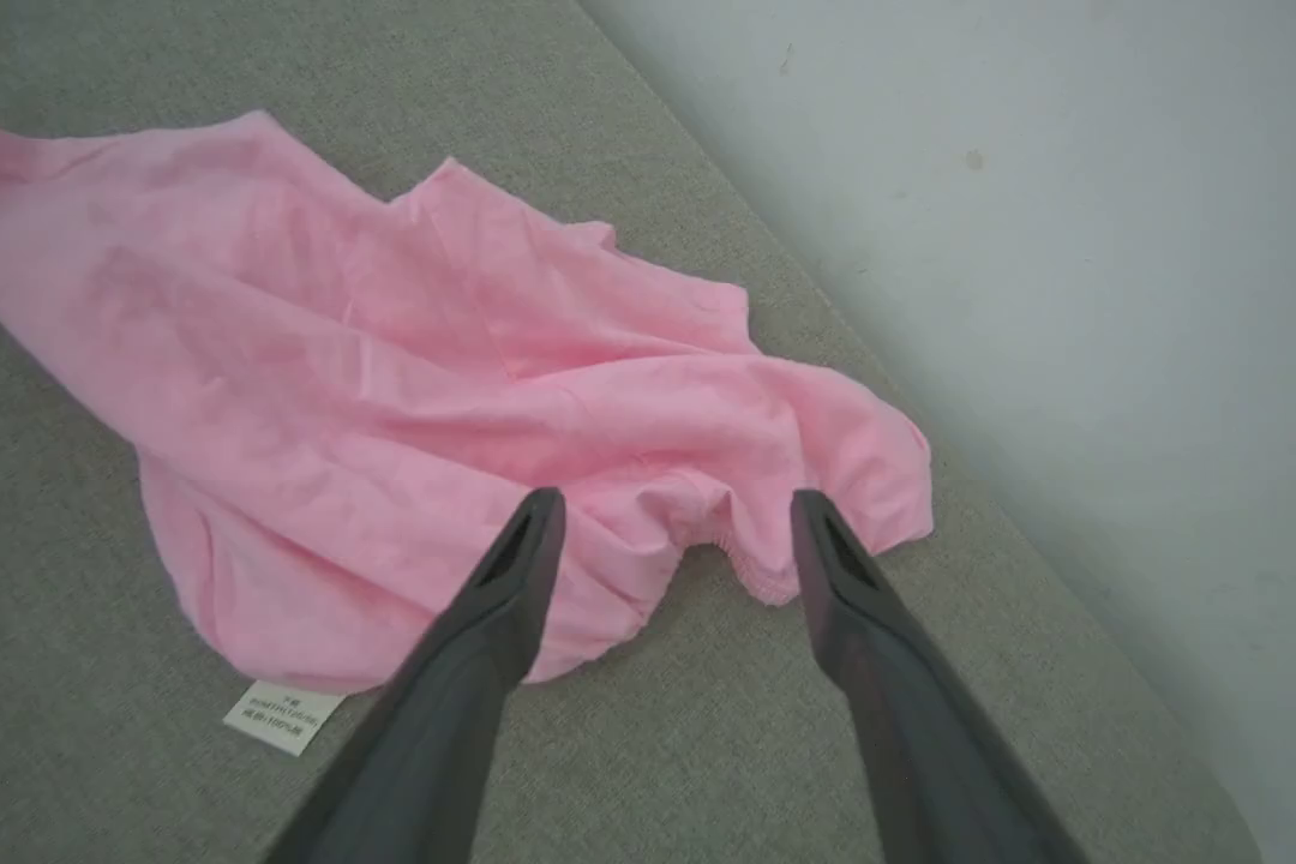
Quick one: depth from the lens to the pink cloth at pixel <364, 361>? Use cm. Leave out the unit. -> 21.4
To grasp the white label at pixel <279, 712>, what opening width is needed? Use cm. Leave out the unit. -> 1.9
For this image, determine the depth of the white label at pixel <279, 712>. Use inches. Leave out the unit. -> 7.8
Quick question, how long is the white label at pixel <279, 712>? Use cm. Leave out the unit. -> 2.8
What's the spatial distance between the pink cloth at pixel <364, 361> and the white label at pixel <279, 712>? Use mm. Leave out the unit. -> 124
